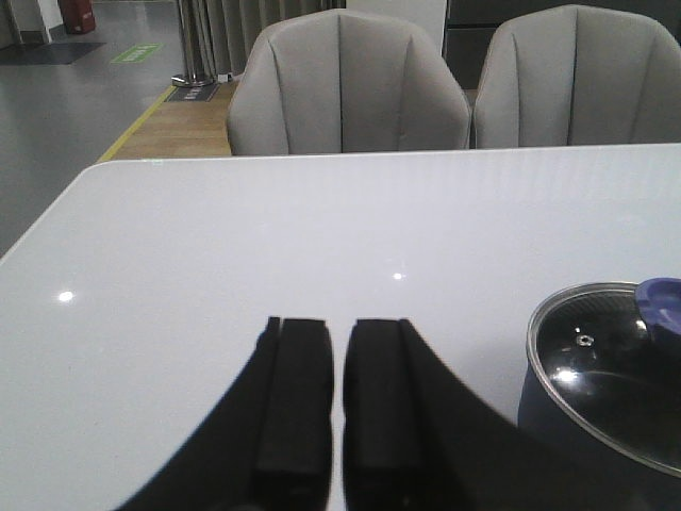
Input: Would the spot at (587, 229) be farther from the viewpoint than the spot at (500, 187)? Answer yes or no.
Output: no
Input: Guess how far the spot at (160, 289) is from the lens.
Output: about 56.3 centimeters
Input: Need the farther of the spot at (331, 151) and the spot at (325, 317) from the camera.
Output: the spot at (331, 151)
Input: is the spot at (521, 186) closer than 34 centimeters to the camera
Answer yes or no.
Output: no
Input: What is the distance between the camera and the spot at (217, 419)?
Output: about 7.6 centimeters
